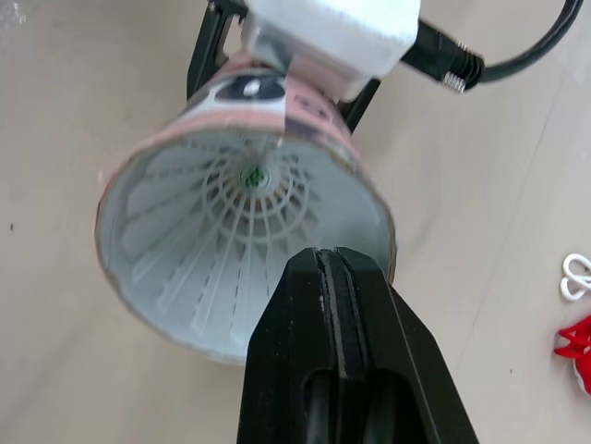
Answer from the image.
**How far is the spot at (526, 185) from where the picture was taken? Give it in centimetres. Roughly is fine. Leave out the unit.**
34

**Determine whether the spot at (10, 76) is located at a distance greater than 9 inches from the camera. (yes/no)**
no

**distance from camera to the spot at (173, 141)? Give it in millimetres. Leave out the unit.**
83

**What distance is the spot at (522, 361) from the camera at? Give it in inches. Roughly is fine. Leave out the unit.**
13

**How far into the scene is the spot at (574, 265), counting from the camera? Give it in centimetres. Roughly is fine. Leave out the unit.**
37

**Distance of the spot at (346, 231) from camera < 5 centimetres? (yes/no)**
no

